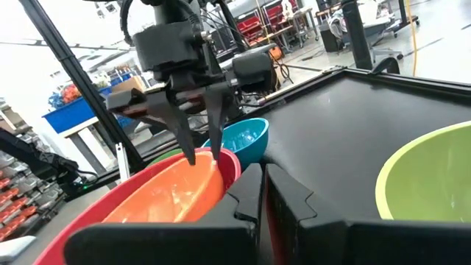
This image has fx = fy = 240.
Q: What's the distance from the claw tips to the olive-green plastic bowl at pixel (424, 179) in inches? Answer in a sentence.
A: It's 6.0 inches.
